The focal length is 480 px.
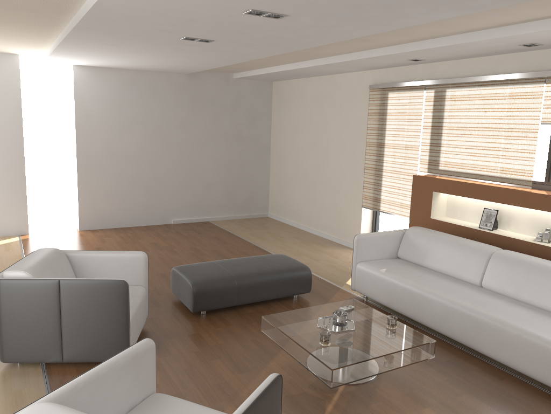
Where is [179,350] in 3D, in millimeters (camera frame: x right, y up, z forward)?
(-745, -1108, 3701)

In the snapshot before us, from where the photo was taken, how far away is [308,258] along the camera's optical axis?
637 centimetres

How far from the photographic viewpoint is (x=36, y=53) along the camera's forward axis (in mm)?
6566

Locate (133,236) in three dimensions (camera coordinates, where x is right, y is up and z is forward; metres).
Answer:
(-2.14, -0.45, 7.22)

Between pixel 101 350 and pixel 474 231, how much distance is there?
12.5 feet

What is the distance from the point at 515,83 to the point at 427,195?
153 centimetres

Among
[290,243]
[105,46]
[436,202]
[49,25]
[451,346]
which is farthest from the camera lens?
[290,243]

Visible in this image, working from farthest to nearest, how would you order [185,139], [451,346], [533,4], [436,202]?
[185,139] → [436,202] → [451,346] → [533,4]

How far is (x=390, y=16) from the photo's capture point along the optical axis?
333 centimetres

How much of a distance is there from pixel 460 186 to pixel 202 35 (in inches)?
122

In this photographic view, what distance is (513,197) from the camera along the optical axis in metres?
4.64

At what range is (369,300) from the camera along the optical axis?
4901 mm

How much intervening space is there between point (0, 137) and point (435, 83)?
232 inches

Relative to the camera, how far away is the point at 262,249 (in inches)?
265

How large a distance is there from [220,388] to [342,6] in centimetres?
263

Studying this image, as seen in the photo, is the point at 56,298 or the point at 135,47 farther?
the point at 135,47

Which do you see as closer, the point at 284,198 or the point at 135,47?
the point at 135,47

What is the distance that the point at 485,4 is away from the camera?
292 cm

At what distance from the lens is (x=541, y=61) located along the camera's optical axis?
4435 millimetres

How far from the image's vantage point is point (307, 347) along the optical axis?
10.4 feet

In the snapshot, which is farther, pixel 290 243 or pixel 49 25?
pixel 290 243

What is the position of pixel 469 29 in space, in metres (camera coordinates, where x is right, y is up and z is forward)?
(1.65, 1.50, 4.06)

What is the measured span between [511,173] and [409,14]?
7.53ft
